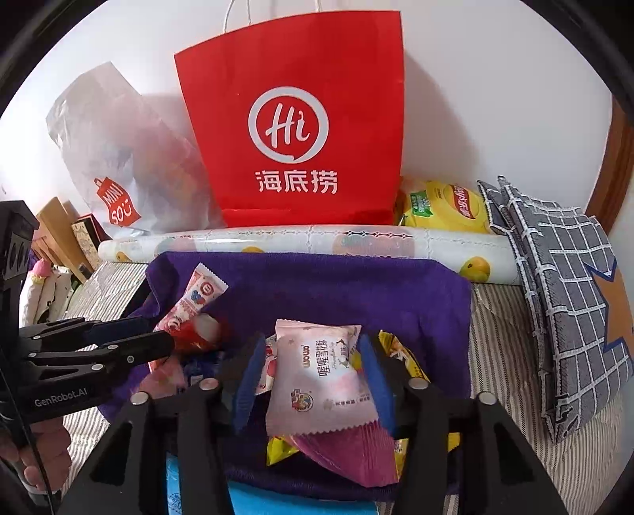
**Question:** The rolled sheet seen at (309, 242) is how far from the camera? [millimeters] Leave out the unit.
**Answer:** 248

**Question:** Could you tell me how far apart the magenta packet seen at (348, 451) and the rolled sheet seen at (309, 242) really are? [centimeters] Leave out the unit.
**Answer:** 19.6

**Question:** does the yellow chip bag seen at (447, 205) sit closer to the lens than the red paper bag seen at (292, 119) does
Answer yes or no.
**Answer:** no

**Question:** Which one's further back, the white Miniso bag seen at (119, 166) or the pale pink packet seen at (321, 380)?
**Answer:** white Miniso bag

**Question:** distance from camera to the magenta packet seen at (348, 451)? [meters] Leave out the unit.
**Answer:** 0.095

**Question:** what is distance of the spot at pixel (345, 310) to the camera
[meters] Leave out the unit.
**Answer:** 0.232

